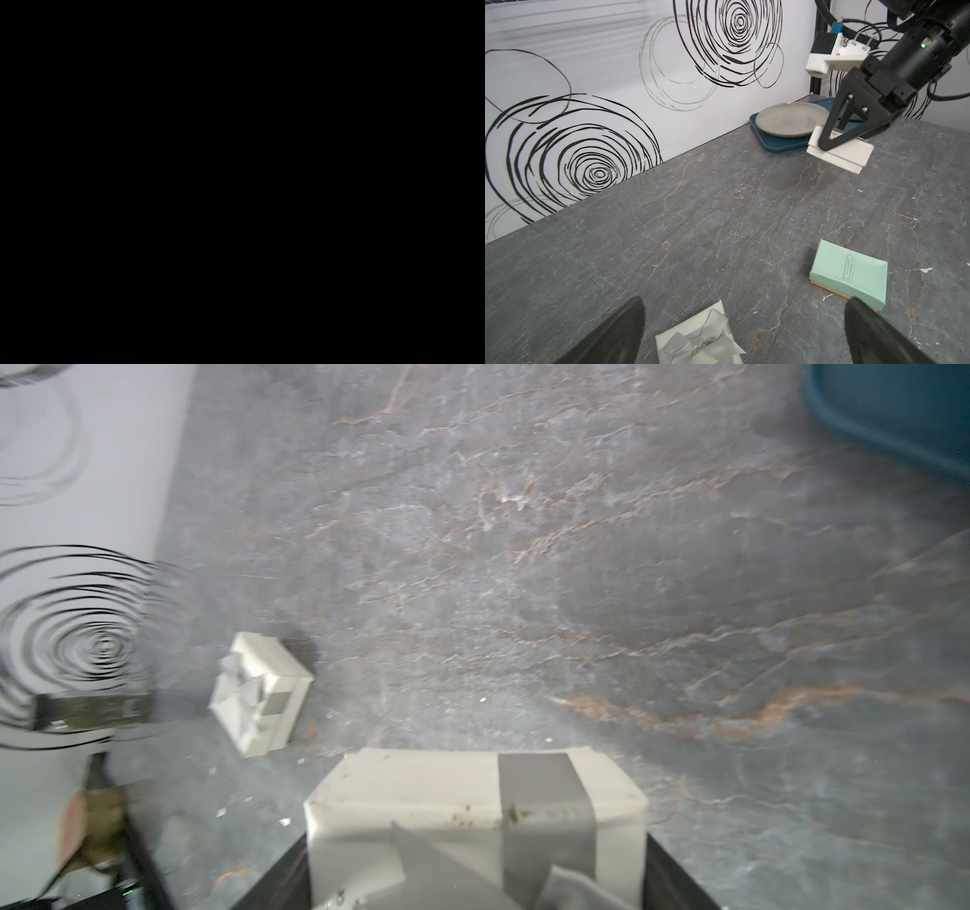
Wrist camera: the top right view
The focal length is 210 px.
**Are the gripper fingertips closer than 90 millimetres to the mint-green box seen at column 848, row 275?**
nope

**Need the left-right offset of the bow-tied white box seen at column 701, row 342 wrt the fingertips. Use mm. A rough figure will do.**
left by 43 millimetres

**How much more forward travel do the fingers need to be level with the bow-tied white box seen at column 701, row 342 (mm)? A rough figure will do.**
52 millimetres

